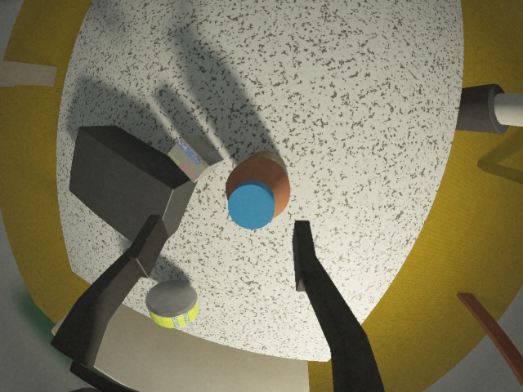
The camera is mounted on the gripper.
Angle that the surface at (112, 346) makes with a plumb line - 0°
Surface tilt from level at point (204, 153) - 90°
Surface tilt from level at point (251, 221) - 0°
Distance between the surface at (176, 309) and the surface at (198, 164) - 21 centimetres
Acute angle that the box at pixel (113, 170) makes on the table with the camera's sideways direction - 29°
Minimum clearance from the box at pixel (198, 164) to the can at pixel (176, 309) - 19 centimetres
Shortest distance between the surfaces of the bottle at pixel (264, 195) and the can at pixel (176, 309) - 18 centimetres
